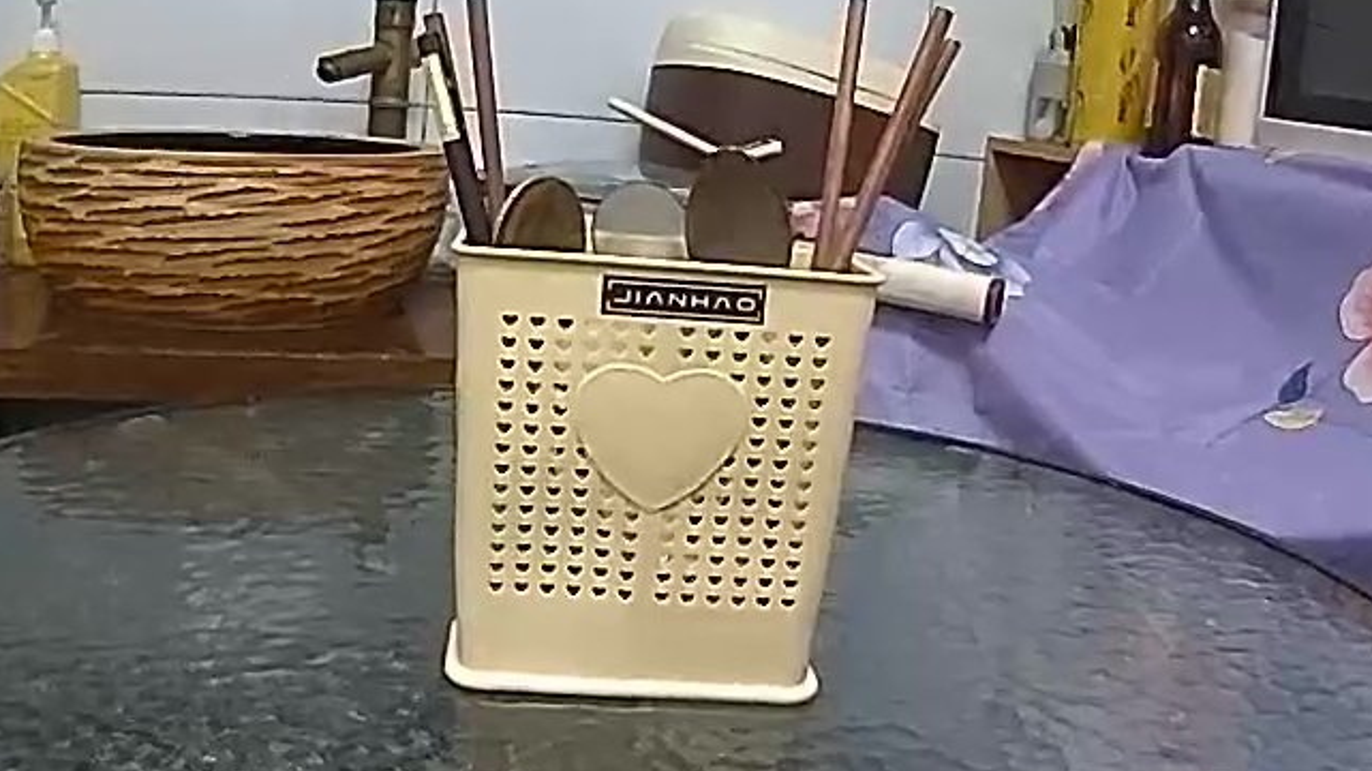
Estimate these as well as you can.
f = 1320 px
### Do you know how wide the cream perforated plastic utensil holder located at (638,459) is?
Roughly 13.1 centimetres.

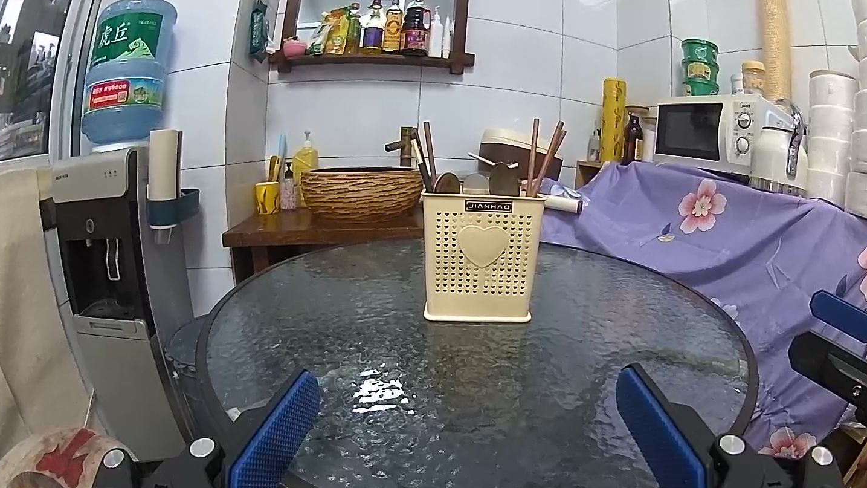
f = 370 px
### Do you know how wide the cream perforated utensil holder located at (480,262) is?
Roughly 13.1 centimetres.

